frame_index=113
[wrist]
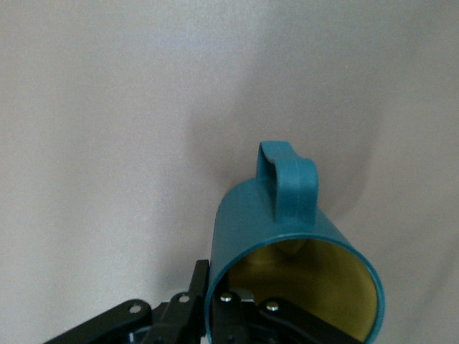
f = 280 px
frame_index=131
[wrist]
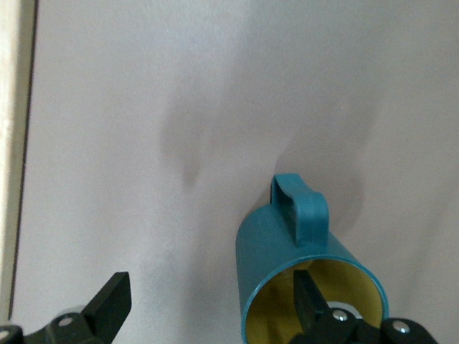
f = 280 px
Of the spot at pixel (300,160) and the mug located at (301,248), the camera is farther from the spot at pixel (300,160).
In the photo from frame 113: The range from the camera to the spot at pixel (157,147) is 19.6 cm.
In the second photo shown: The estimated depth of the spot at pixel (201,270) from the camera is 23.8 cm.
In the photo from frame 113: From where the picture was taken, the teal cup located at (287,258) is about 20.4 cm away.
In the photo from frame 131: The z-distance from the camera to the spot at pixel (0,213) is 20.7 cm.
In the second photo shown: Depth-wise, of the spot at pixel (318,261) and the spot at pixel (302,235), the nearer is the spot at pixel (302,235).
